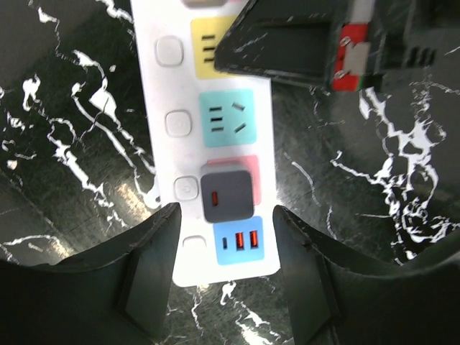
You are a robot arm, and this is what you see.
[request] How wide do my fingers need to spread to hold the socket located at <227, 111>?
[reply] Approx. 33 millimetres
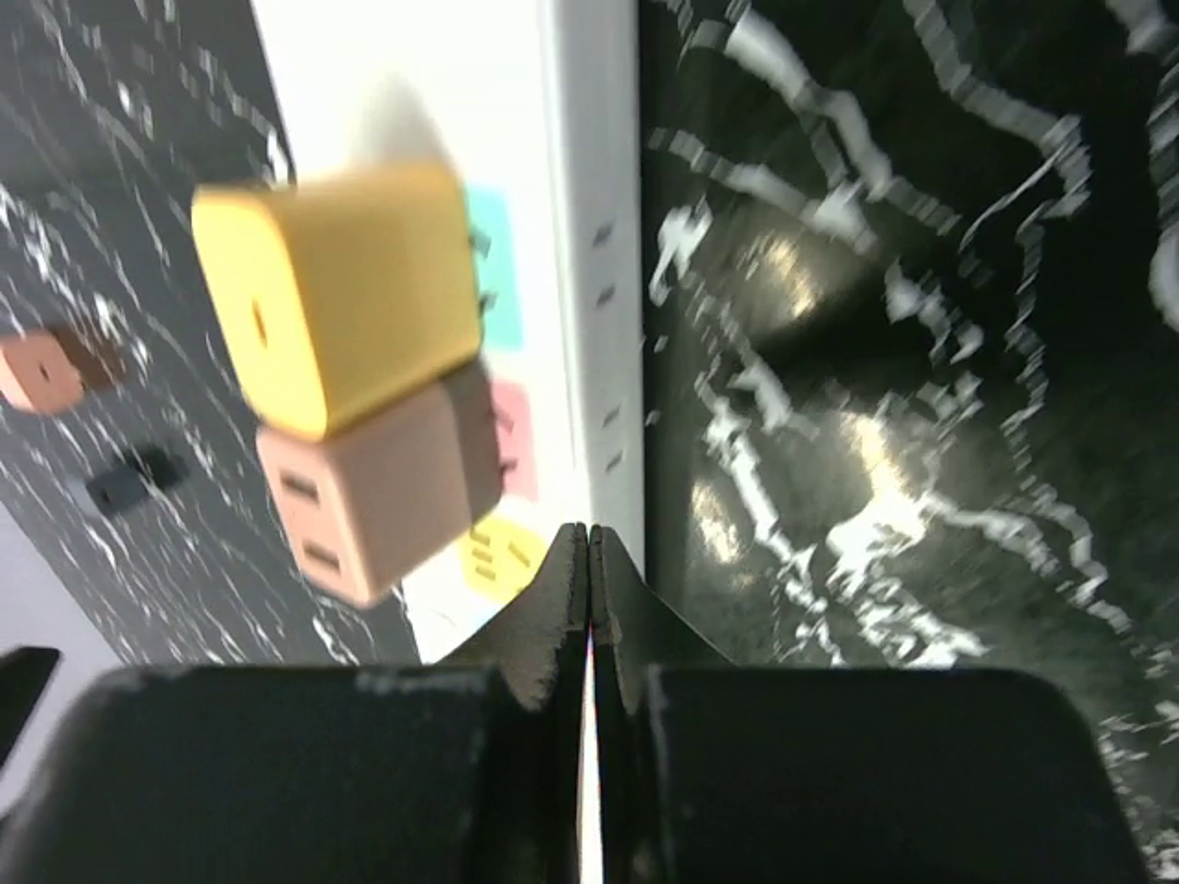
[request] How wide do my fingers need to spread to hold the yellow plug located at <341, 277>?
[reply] Approx. 48 millimetres
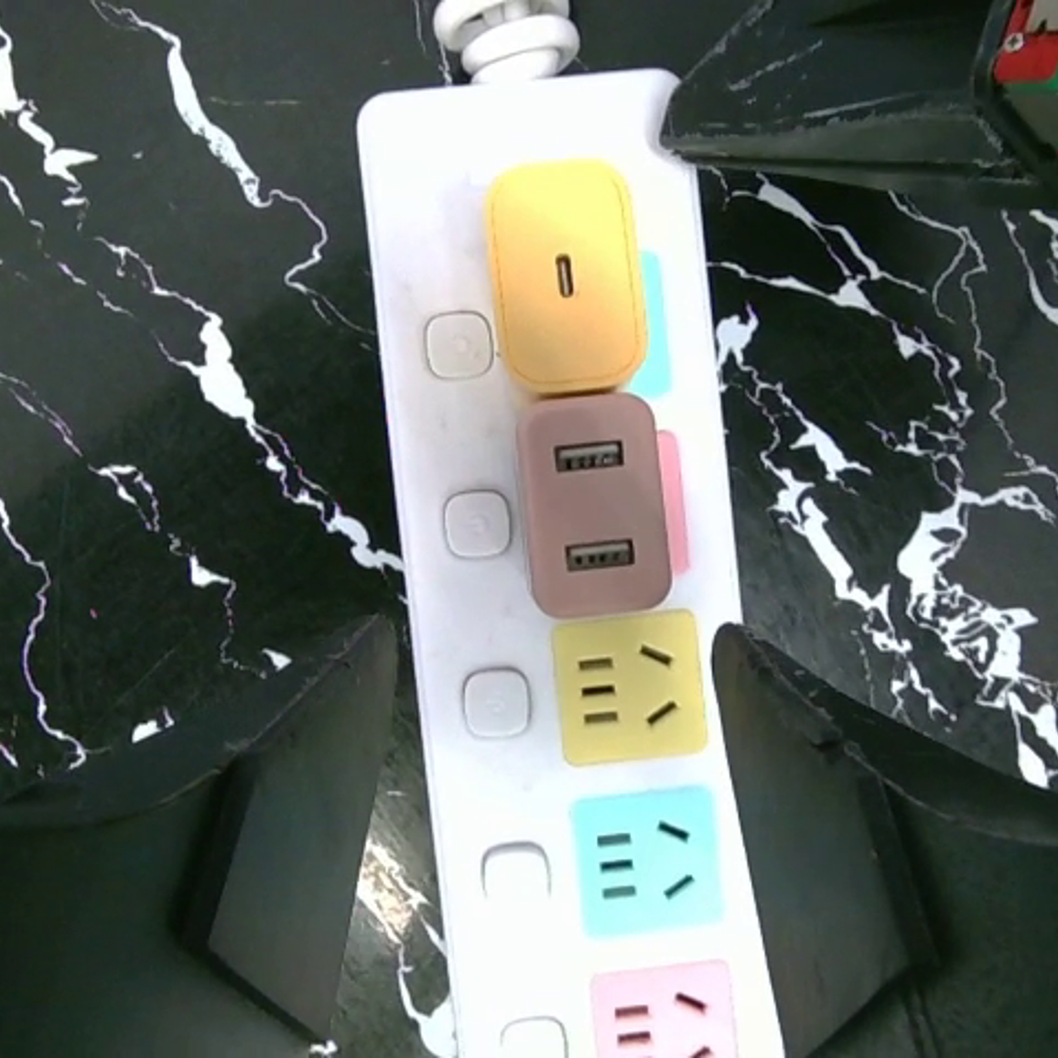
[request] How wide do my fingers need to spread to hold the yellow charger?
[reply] Approx. 27 millimetres
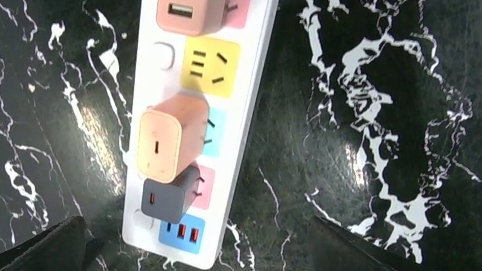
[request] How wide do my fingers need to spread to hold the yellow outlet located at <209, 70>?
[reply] Approx. 33 millimetres
